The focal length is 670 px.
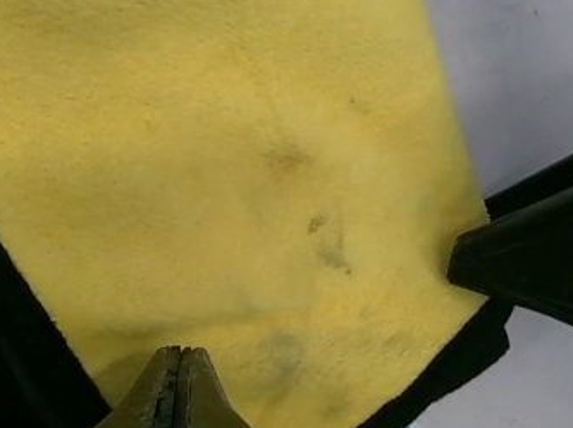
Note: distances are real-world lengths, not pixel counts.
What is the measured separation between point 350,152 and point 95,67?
0.242 feet

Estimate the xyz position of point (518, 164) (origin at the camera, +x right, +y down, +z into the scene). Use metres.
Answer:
(0.083, -0.018, 0.250)

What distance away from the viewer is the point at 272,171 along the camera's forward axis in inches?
6.76

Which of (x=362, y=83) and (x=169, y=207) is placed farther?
(x=362, y=83)

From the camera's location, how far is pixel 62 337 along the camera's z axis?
0.445ft

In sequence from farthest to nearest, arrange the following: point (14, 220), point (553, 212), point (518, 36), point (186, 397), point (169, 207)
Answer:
point (518, 36) > point (553, 212) > point (169, 207) > point (14, 220) > point (186, 397)

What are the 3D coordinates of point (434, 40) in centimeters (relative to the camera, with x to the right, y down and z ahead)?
(4.3, -5.1, 20.5)

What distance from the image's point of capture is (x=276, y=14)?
0.171 meters

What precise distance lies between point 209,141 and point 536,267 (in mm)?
96

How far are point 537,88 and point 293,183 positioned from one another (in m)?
0.126

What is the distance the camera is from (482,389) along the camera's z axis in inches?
9.46

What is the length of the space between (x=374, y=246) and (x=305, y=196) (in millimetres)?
27

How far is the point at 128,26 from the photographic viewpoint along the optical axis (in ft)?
0.482

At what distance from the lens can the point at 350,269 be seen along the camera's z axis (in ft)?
0.609

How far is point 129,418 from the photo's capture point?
98 mm

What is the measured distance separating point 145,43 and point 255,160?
3.9cm

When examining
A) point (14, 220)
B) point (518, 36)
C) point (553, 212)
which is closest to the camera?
point (14, 220)

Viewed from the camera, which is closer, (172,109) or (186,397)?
(186,397)

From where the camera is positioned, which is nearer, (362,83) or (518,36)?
(362,83)

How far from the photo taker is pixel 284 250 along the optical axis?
0.569ft

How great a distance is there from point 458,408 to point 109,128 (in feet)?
0.514

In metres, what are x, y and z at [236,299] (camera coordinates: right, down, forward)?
(-0.012, 0.021, 0.164)

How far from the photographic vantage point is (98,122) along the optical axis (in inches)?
5.65
